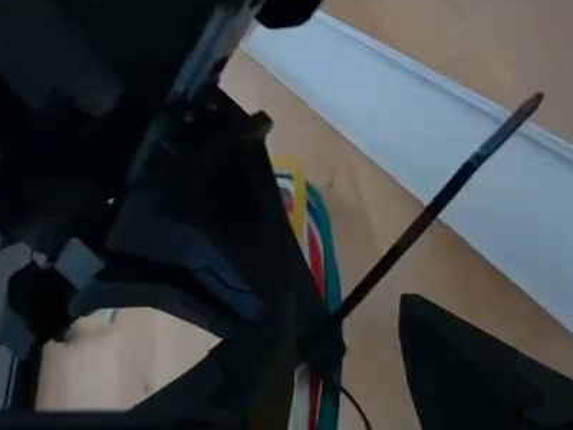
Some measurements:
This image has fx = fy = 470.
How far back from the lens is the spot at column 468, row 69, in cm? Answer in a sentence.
It's roughly 21.7 cm from the lens.
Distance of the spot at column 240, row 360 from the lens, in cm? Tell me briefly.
About 7.1 cm.
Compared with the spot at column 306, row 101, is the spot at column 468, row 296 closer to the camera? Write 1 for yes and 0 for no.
1
